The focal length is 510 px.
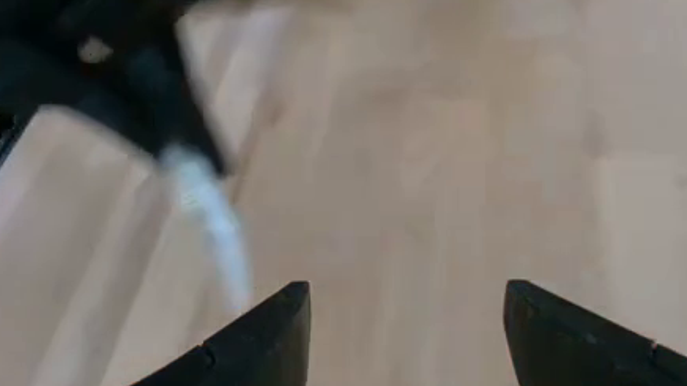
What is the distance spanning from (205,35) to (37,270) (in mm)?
218

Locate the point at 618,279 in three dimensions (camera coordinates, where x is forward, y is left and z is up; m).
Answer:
(0.197, -0.109, -0.034)

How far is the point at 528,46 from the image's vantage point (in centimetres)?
29.0

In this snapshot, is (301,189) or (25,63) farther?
(301,189)

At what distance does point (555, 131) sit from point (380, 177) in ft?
0.30

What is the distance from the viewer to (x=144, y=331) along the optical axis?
0.26 metres

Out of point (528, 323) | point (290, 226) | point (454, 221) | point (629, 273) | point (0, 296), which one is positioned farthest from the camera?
point (0, 296)

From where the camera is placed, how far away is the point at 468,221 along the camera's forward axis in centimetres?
23.6

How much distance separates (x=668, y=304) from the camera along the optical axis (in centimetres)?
18.5

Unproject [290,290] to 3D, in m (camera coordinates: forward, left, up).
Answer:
(0.099, 0.010, -0.019)

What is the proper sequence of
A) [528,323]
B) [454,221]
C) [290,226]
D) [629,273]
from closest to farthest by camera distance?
[528,323], [629,273], [454,221], [290,226]

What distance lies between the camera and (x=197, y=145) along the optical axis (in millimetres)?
197

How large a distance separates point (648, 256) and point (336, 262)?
5.31 inches

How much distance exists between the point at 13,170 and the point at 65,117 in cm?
5.7

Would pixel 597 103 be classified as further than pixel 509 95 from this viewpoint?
No

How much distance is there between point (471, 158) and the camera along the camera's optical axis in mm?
257

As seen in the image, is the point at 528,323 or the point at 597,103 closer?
the point at 528,323

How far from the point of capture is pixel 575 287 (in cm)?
20.1

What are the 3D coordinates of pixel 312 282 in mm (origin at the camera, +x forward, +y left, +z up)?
(245, 15, -44)

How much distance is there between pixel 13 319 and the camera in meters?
0.30

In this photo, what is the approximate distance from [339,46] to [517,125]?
145 mm

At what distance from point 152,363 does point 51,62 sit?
14.8 centimetres

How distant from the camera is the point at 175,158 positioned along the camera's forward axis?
196mm
